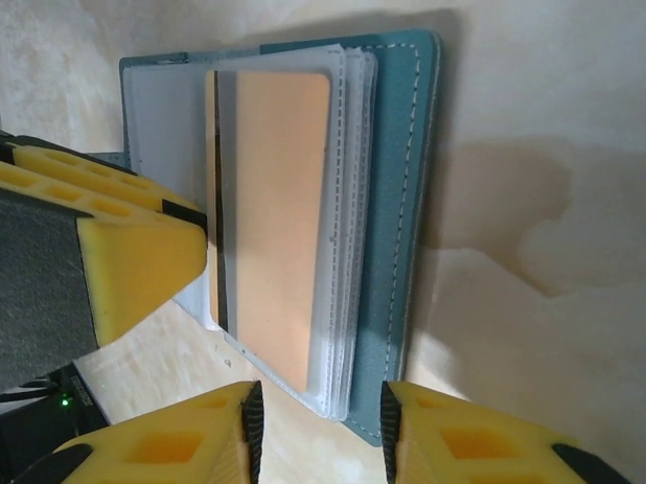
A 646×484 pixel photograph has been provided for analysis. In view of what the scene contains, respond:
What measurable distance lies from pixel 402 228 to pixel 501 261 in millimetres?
22

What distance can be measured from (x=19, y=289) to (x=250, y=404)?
62mm

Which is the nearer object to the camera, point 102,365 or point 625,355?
point 625,355

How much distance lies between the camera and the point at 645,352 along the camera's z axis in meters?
0.07

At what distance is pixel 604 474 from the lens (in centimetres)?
5.6

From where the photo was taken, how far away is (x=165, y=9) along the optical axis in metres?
0.16

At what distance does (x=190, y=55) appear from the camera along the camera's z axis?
15.1cm

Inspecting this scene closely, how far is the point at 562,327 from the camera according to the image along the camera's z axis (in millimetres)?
78

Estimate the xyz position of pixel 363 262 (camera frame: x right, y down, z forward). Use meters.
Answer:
(0.010, 0.005, 0.100)

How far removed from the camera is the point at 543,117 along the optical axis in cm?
7.4

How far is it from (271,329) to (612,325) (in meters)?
0.09

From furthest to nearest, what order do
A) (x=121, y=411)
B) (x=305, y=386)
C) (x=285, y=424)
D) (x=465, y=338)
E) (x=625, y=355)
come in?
(x=121, y=411), (x=285, y=424), (x=305, y=386), (x=465, y=338), (x=625, y=355)

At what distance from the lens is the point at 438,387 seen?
10.1 centimetres

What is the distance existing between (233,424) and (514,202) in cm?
6.7

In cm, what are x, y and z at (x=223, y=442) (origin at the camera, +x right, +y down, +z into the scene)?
(-1.6, 3.3, 6.6)

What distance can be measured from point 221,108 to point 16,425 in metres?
0.37

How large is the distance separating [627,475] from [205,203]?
0.13m

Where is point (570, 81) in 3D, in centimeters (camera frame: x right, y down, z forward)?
(4.2, -2.8, 7.0)

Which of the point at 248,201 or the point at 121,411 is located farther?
the point at 121,411

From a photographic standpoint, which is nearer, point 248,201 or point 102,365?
point 248,201

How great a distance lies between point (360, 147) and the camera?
0.09 meters

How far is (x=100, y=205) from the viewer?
0.11 meters

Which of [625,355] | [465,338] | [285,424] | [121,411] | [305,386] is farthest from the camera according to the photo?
[121,411]
